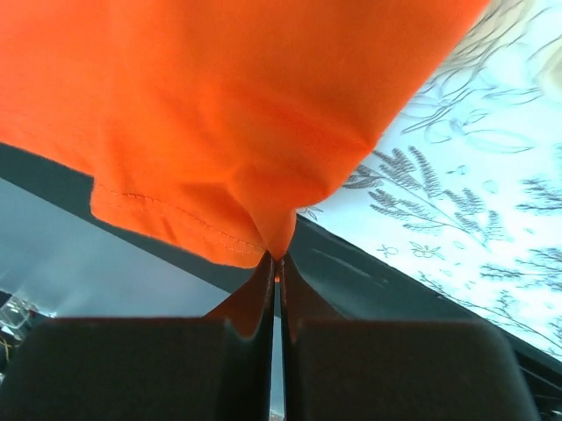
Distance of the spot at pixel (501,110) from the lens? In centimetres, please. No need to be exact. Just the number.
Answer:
11
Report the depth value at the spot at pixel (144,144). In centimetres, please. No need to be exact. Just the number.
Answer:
14
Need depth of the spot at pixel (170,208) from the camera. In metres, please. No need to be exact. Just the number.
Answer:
0.16
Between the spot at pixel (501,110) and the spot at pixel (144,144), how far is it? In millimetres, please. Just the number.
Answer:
131
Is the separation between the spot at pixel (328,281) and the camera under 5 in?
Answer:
no
